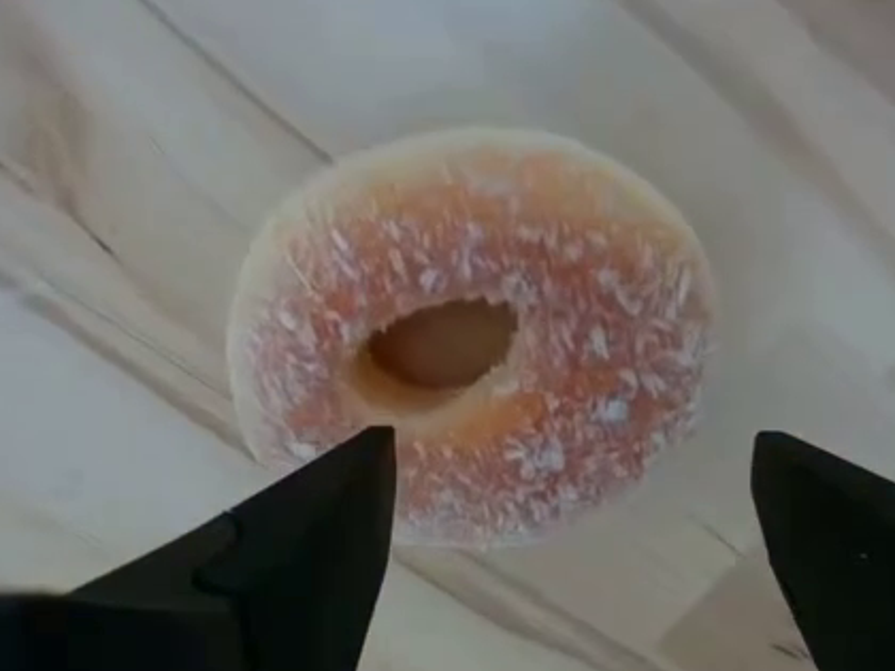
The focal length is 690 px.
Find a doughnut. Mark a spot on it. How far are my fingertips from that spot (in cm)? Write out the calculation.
Where the fingertips would meet: pixel (579, 459), depth ≈ 10.9 cm
Doughnut: pixel (418, 233), depth ≈ 11.8 cm
Forward = object depth - fingertip depth = 11.8 - 10.9 = 0.9 cm
Right of the fingertips ≈ -2.6 cm
Down from the fingertips ≈ -3.7 cm
Distance = sqrt(forward^2 + right^2 + down^2) = sqrt(0.9^2 + (-2.6)^2 + (-3.7)^2) = 4.6 cm
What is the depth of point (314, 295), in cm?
12.3
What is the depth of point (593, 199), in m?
0.117
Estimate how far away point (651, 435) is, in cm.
12.9
